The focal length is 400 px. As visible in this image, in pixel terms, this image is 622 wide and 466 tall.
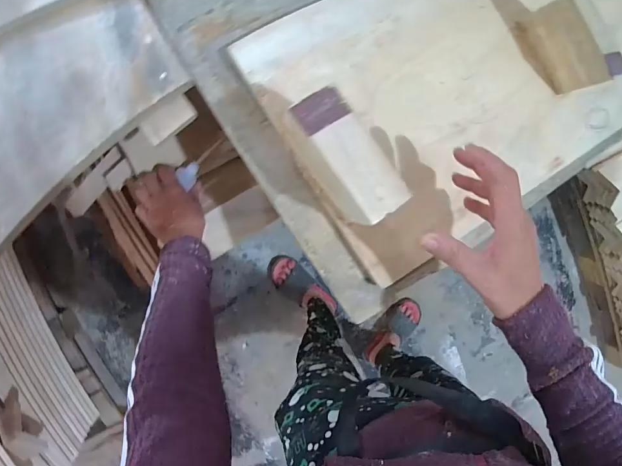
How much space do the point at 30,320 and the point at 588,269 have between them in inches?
76.24

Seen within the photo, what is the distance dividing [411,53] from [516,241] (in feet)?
0.758

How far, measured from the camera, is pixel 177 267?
413 mm

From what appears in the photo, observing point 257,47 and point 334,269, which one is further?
point 334,269

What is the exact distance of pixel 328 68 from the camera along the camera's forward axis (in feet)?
1.206

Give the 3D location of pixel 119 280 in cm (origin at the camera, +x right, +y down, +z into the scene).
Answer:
(-60.9, 13.1, 115.0)

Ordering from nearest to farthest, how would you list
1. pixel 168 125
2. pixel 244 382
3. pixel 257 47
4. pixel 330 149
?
pixel 330 149
pixel 257 47
pixel 168 125
pixel 244 382

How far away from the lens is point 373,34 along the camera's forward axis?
14.67 inches

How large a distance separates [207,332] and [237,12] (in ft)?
1.107

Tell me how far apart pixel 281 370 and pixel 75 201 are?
850mm

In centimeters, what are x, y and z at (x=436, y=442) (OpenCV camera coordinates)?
(11.1, 18.8, 31.0)

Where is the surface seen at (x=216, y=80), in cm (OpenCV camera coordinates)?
(-9.9, -15.7, 37.8)

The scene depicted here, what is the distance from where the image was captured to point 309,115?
276 mm

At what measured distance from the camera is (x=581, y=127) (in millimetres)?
414

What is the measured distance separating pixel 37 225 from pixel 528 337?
131.7 cm

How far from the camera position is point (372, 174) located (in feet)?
0.943

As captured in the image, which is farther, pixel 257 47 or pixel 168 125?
pixel 168 125

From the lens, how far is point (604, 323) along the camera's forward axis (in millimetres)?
1270

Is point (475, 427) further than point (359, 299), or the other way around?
point (359, 299)

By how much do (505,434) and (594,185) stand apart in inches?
42.97

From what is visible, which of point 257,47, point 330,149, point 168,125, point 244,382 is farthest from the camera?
point 244,382

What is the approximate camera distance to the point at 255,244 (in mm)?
1214

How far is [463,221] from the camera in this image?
0.398 metres
